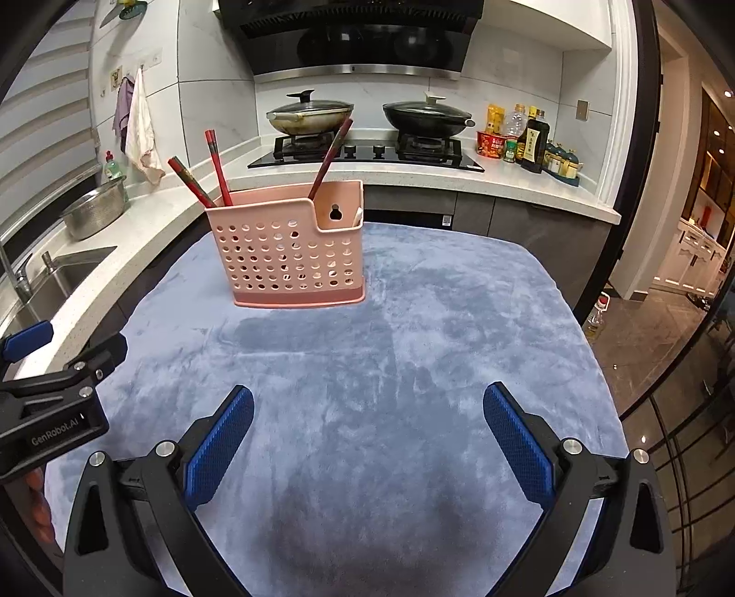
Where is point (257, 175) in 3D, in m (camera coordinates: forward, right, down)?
(0.708, -0.319, -0.383)

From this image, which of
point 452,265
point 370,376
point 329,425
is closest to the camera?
point 329,425

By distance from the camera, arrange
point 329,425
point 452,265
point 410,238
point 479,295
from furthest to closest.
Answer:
1. point 410,238
2. point 452,265
3. point 479,295
4. point 329,425

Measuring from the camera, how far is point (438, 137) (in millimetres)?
841

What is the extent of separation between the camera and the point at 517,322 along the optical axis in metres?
0.33

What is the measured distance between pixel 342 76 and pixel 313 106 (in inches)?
14.51

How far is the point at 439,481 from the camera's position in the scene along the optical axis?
0.645 feet

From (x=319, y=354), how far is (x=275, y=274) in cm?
11.3

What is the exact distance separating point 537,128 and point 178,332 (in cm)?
122.6

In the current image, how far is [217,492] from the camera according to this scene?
0.18 m

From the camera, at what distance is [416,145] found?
0.88 metres

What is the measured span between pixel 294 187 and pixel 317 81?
106.0 centimetres

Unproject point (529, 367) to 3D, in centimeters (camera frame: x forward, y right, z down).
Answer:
(27.3, 17.6, 6.4)

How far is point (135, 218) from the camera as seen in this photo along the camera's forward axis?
545 millimetres

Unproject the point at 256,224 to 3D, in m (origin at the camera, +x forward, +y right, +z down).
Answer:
(0.286, -0.124, -0.093)

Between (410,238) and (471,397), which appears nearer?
(471,397)

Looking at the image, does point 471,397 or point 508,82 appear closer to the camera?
point 471,397

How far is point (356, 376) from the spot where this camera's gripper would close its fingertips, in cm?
15.1

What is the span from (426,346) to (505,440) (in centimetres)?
22.0

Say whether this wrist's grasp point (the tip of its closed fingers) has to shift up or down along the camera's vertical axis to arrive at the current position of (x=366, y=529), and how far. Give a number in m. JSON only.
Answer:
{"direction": "down", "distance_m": 0.132}

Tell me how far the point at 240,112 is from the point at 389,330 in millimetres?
1169

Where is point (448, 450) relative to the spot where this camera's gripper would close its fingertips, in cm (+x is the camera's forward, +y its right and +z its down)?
(8.7, 6.7, 8.6)

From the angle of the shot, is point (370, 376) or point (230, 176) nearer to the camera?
point (370, 376)

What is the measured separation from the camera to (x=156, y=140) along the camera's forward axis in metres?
0.59

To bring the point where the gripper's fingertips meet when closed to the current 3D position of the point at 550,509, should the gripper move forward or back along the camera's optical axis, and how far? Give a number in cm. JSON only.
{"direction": "back", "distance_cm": 8.8}

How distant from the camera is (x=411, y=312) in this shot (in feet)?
1.13

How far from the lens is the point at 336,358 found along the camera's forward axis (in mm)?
294
